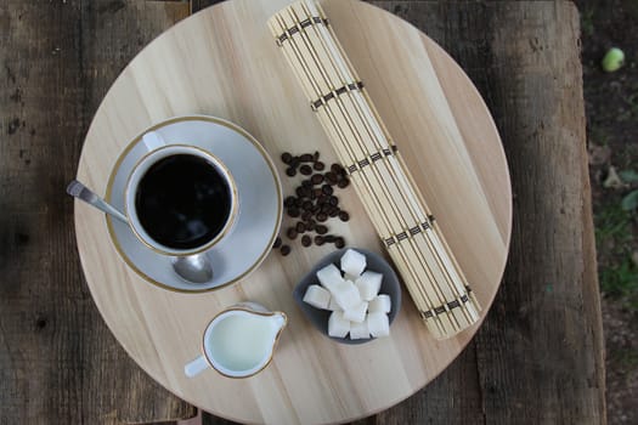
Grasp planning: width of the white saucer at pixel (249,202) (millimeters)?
145 mm
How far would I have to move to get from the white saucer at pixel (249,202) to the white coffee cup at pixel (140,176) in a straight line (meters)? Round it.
0.10 m
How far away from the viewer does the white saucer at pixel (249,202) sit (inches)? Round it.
28 in
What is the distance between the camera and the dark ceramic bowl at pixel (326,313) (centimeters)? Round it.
72 cm
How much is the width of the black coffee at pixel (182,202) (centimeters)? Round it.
7 cm
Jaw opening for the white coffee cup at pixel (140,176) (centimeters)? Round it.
8 cm
